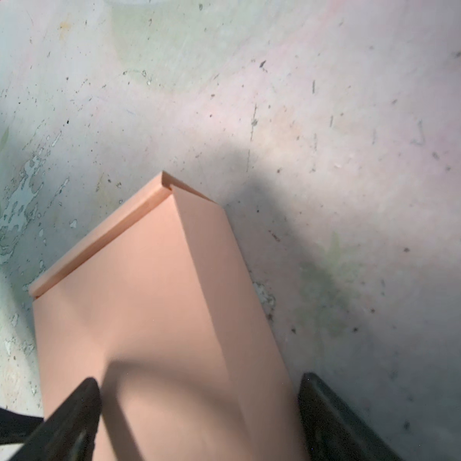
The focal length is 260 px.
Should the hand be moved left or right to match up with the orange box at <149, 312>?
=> I'm going with left.
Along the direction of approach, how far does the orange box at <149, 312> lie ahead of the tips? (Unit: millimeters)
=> 10 mm ahead.
